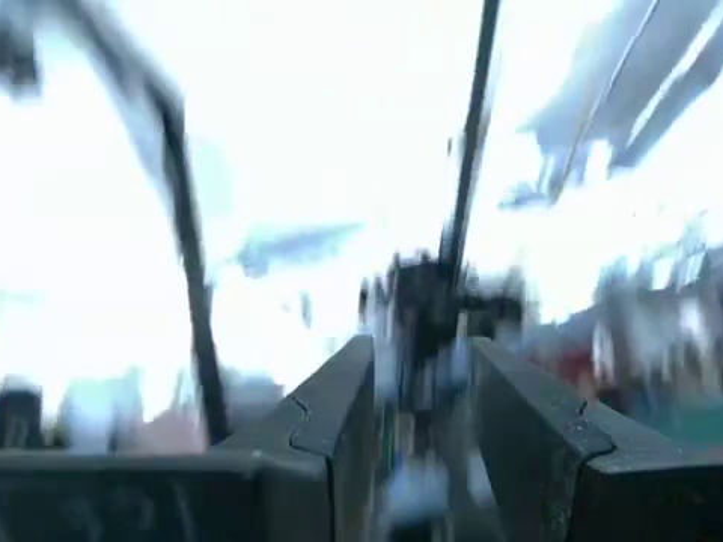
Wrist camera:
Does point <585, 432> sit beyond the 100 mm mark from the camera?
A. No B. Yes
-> A
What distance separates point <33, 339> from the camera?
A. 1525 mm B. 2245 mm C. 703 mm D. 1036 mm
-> A
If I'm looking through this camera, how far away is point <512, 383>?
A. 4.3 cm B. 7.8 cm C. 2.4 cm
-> B
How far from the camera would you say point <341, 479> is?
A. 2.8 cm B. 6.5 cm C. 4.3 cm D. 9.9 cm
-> B
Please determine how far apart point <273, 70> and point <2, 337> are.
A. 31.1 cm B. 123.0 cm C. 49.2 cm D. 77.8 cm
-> B
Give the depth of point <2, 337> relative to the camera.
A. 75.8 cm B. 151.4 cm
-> B
